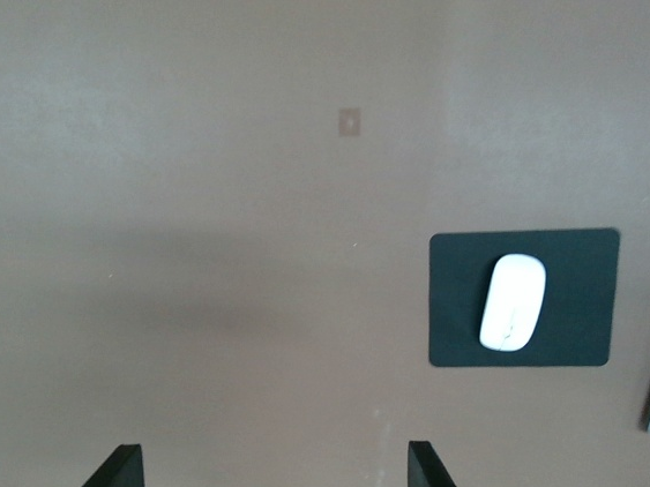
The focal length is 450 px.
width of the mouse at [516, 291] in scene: 5.9 centimeters.
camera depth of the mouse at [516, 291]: 49.2 centimeters.
